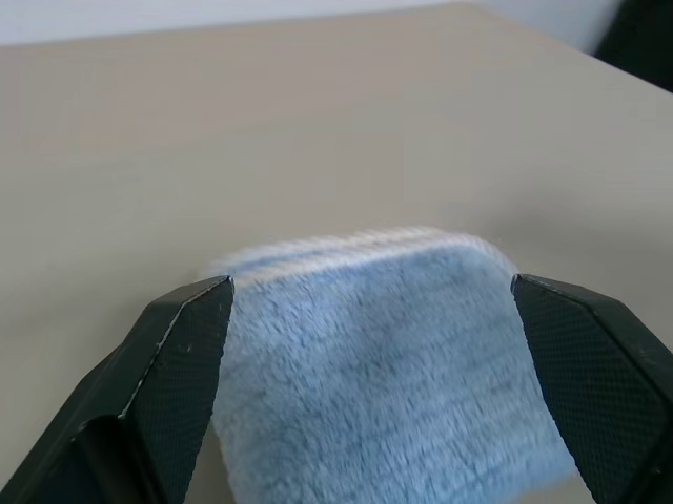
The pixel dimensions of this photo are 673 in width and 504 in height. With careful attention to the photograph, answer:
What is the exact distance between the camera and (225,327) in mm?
97

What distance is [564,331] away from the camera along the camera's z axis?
3.16 inches

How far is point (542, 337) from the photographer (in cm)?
9.0

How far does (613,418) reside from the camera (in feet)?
0.217

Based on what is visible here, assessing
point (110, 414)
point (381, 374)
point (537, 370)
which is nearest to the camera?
point (110, 414)

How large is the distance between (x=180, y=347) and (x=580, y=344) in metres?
0.071

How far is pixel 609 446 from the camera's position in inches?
2.65

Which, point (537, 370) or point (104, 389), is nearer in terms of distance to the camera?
point (104, 389)

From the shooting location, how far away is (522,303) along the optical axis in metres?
0.100

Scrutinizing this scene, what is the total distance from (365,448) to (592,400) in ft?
0.234

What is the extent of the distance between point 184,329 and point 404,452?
0.085 meters

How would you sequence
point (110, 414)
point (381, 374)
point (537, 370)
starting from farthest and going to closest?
point (381, 374)
point (537, 370)
point (110, 414)

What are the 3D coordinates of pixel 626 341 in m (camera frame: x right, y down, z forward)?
(0.046, 0.014, 0.066)

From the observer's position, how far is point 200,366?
79 mm

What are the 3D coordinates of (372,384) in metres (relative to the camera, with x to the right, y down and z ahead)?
(0.012, 0.043, 0.135)

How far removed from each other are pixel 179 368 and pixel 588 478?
0.246ft

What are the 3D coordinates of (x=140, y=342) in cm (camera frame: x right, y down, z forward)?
(-3.1, 1.4, 6.6)

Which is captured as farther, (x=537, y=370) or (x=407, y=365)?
(x=407, y=365)

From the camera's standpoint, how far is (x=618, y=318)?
0.071 meters

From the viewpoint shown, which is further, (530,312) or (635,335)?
(530,312)

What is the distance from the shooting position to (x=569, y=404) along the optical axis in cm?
7.8

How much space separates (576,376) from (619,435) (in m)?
0.012
